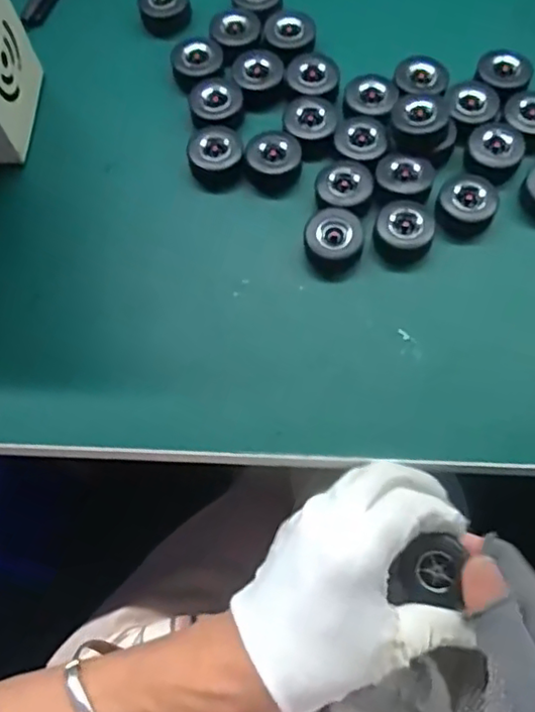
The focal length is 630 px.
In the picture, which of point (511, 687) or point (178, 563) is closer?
point (511, 687)

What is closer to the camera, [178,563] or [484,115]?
[484,115]

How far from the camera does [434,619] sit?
0.31 metres

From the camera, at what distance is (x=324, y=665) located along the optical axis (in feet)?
0.94

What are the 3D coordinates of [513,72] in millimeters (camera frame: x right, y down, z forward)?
(170, -196, 438)

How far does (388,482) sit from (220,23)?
13.79 inches

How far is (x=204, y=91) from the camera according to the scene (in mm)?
444

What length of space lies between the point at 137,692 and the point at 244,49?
1.373ft

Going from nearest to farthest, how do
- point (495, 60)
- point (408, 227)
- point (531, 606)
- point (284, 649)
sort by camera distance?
point (284, 649)
point (531, 606)
point (408, 227)
point (495, 60)

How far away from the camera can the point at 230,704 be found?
0.976ft

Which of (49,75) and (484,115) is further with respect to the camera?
(49,75)

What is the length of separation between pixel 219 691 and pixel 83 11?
1.614ft

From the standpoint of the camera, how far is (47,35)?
0.50 meters

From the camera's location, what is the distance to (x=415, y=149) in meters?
0.43

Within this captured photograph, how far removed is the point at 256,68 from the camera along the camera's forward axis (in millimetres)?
452

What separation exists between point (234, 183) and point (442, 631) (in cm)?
30.9

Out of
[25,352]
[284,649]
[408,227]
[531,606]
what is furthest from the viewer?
[25,352]

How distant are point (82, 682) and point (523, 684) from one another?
0.725 ft

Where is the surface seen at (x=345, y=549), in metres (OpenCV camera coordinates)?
(0.038, 0.093, 0.298)

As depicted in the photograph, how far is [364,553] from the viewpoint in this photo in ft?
0.97

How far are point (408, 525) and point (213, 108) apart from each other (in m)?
0.31

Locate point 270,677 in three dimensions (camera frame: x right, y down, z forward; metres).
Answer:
(0.001, 0.148, 0.284)

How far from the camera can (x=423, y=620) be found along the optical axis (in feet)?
1.03
